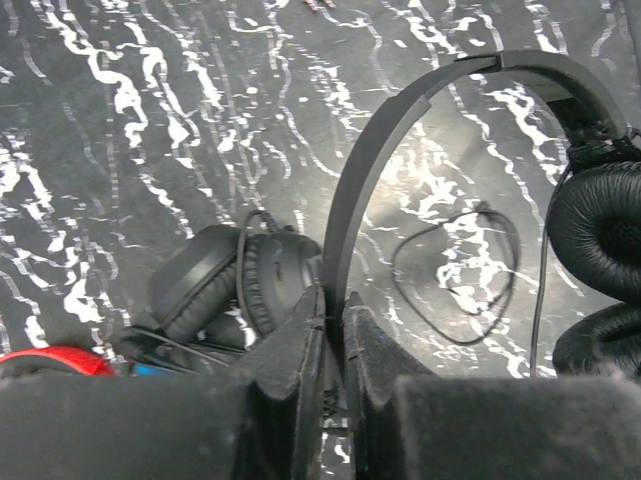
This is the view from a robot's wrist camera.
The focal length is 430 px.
Is the surface at (x=334, y=77) more distant from the camera than 12 inches?

yes

how far is the surface at (x=571, y=279) from the surface at (x=230, y=107) in real life

13.8 inches

Where along the depth axis is the surface at (x=226, y=325), counting from the camera?

15.9 inches

What's the camera's distance to the surface at (x=3, y=295)?

16.9 inches

What depth does the camera see the surface at (x=571, y=279) at?

14.8 inches

Tell me the distance between the camera and the surface at (x=539, y=40).

15.0 inches

how far away is the surface at (x=230, y=107) from the camera in this shot

16.1 inches

distance camera the surface at (x=472, y=275)

15.2 inches

